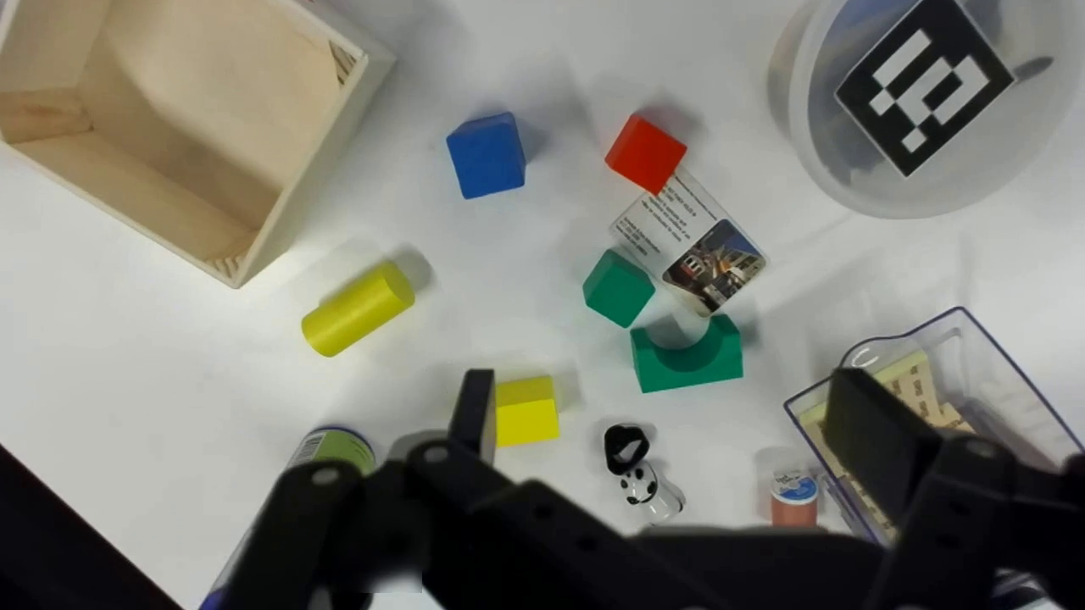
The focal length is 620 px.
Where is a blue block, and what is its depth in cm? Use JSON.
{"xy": [484, 142], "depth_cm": 28.2}
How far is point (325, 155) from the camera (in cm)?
30.5
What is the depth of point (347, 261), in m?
0.37
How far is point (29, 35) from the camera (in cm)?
27.8
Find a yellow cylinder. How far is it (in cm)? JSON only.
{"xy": [375, 299], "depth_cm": 34.4}
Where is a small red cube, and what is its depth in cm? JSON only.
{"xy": [646, 153], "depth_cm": 31.3}
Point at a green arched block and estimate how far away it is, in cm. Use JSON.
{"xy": [672, 369], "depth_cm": 36.0}
